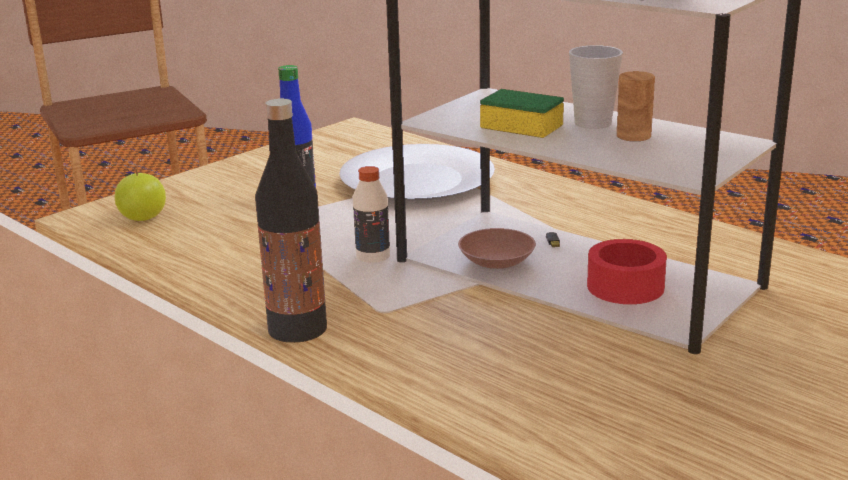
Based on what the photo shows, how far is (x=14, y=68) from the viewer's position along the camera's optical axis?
16.052 ft

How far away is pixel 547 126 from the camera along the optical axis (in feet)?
4.626

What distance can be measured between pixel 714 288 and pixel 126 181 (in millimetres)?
907

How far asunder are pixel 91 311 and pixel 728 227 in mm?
934

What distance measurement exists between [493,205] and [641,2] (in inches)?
23.34

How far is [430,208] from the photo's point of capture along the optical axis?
1.744 m

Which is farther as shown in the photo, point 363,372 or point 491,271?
point 491,271

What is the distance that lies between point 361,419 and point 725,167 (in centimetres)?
57.2

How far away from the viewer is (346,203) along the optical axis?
5.817 ft

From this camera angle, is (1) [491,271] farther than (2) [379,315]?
Yes

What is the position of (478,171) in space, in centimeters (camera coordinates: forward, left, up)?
(185.5, -9.3, 11.7)

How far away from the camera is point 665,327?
135.3 centimetres

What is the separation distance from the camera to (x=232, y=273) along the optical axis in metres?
1.548

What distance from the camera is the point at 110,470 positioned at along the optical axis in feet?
4.727

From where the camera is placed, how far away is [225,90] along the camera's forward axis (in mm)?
4609

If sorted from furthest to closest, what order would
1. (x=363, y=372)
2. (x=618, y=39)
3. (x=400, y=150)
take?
(x=618, y=39) → (x=400, y=150) → (x=363, y=372)

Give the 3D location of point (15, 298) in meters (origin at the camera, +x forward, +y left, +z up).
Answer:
(1.486, 0.560, -0.080)
